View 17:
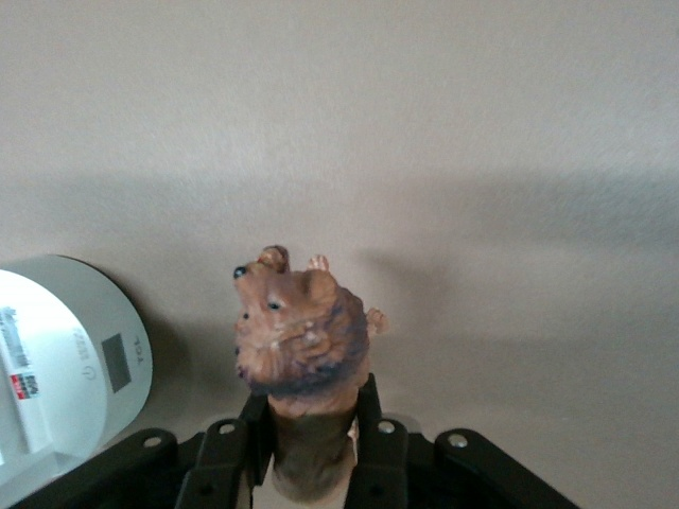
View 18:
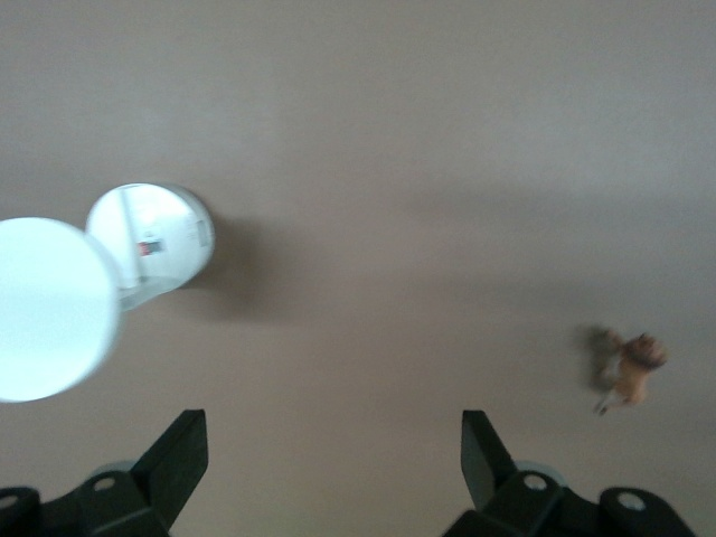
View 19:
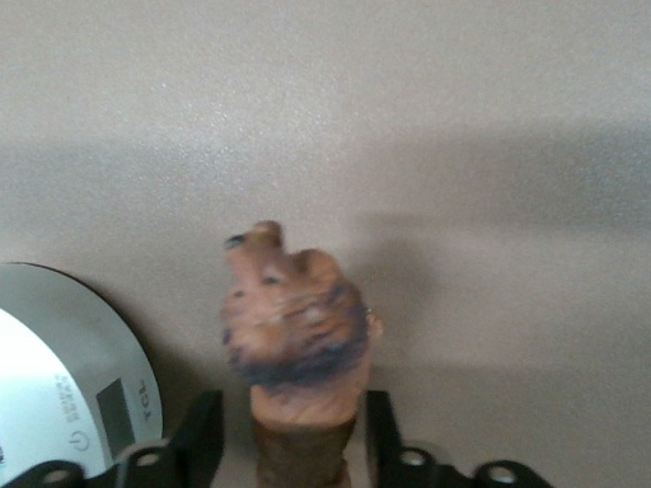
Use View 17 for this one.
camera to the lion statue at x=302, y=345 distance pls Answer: Around 0.095 m
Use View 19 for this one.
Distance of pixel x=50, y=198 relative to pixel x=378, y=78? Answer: Around 0.129 m
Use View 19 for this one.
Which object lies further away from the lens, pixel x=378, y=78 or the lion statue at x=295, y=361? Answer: Pixel x=378, y=78
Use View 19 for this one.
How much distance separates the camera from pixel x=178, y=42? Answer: Around 0.165 m
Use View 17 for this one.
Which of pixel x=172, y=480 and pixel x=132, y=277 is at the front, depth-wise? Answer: Pixel x=172, y=480
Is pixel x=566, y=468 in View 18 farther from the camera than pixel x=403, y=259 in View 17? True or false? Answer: True
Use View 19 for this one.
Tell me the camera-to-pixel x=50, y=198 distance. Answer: Around 0.185 m
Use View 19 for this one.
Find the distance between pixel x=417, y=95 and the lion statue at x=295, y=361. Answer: Around 0.094 m
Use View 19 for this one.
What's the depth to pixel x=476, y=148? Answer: Around 0.153 m
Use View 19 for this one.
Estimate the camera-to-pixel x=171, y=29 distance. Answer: Around 0.165 m
